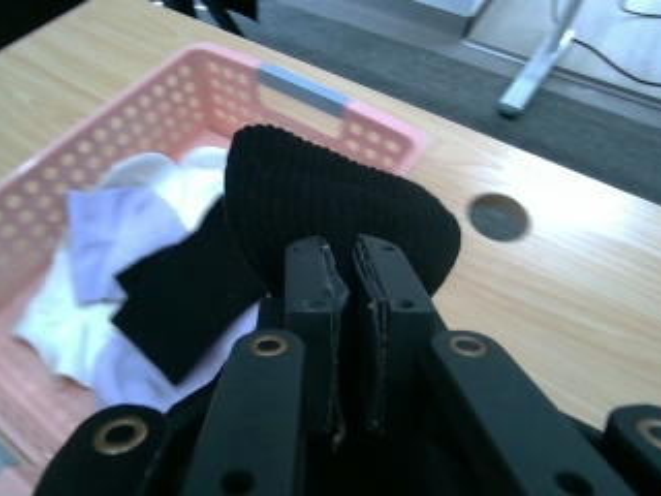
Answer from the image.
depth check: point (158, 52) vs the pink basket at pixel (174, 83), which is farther Point (158, 52)
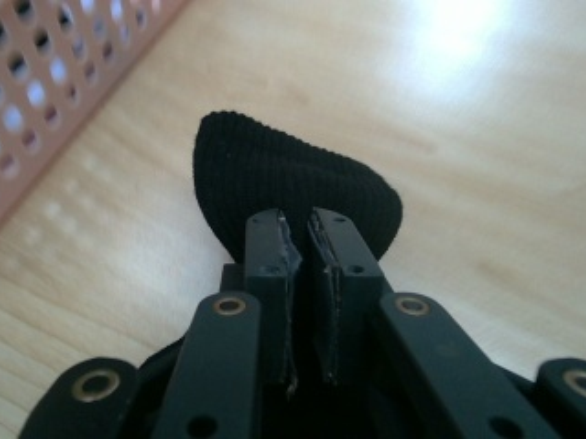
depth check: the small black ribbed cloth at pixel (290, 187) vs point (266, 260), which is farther The small black ribbed cloth at pixel (290, 187)
